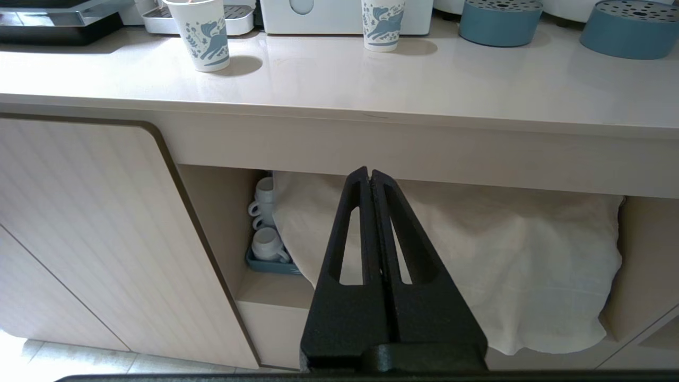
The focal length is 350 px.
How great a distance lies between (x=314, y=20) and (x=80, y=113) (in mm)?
372

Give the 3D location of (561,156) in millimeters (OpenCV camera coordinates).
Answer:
(264, -44, 409)

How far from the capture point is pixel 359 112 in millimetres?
403

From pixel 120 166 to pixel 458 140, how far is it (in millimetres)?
475

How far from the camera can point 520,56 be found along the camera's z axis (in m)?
0.515

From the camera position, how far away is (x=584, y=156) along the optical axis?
405 mm

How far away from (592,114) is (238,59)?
0.474 m

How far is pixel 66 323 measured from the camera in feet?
3.190

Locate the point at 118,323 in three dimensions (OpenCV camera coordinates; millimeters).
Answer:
(-590, 350, 912)

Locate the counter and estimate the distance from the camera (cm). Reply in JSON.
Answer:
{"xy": [339, 85], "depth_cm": 44.9}

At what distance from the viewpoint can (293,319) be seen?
0.786 meters

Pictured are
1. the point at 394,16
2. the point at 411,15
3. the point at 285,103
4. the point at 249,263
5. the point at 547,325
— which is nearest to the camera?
the point at 285,103

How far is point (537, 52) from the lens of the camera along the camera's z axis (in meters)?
0.529

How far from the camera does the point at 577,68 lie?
1.576 feet

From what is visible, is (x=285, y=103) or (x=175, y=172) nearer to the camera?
(x=285, y=103)

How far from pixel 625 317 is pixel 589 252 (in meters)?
0.150

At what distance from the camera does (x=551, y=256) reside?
662 mm

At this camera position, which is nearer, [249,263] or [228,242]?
[228,242]
